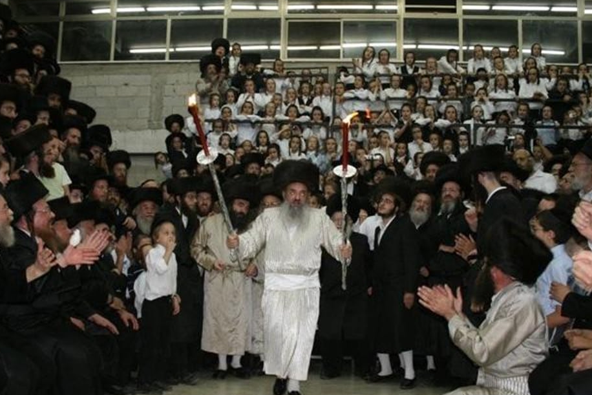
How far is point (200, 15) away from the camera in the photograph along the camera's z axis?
67.1 feet

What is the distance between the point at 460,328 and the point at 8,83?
703 cm

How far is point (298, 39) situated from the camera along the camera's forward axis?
20.3m

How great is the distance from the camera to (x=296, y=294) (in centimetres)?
678

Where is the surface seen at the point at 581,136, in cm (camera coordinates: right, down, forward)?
(533, -114, 1356)

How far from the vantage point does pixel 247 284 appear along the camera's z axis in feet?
27.0

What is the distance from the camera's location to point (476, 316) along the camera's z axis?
646 centimetres

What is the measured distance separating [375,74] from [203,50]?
6930mm

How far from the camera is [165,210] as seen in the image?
811 cm

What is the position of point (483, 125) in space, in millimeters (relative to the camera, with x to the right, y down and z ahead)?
(3284, -1257, 12725)

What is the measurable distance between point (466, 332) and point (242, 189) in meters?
4.41

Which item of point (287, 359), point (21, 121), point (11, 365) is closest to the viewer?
point (11, 365)

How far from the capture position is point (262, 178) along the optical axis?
944 cm

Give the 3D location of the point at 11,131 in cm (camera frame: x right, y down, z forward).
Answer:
(-300, -70, 749)

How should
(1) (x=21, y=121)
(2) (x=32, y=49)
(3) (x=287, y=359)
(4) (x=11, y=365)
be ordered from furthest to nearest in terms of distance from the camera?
1. (2) (x=32, y=49)
2. (1) (x=21, y=121)
3. (3) (x=287, y=359)
4. (4) (x=11, y=365)

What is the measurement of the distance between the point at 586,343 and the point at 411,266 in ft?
12.0

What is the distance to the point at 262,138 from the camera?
512 inches

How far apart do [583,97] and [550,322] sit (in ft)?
34.4

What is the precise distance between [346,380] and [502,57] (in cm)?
1053

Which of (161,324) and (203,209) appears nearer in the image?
(161,324)

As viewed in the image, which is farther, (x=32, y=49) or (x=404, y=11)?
(x=404, y=11)

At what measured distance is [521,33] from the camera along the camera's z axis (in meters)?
20.1
